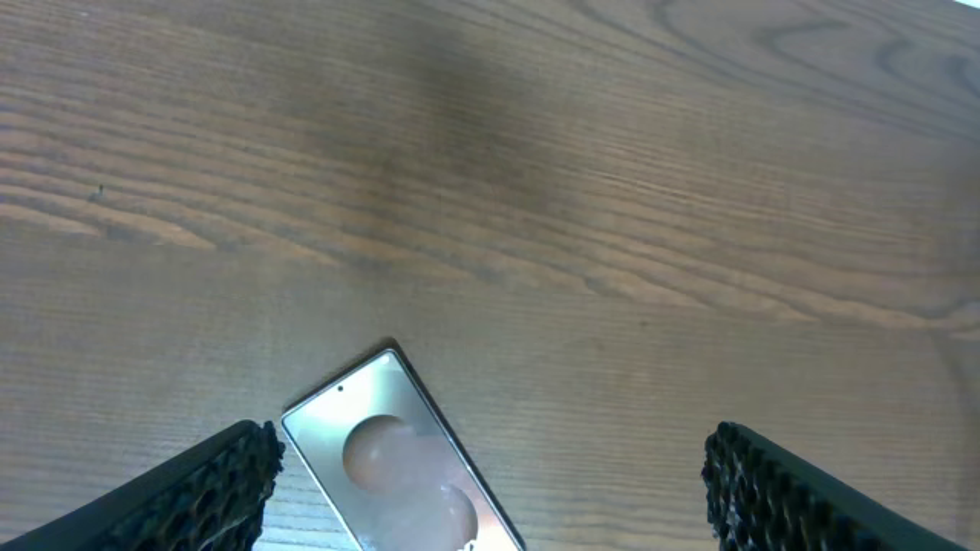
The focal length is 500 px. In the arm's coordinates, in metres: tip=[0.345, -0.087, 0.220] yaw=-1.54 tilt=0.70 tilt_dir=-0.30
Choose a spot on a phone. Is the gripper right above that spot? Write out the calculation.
Phone: pixel (369, 433)
Spot straight below the gripper: (397, 398)
Gap right in the image ≈ -0.015 m
Gap up in the image ≈ -0.021 m
Image right, in the arm's axes = (cos(yaw), sin(yaw)) = (cos(-1.54), sin(-1.54)) = (0.031, -1.000)
Image up, in the arm's axes = (-sin(yaw), cos(yaw)) = (1.000, 0.031)
Move = gap right · image right + gap up · image up = -0.015 · (0.031, -1.000) + (-0.021) · (1.000, 0.031) = (-0.021, 0.014) m
Goal = tip + move = (0.345, -0.087) + (-0.021, 0.014) = (0.324, -0.073) m
Length of the move = √((-0.021)² + 0.014²) = 0.025 m
Lined up (within 0.02 m)? 0.025 ≥ 0.02, so no
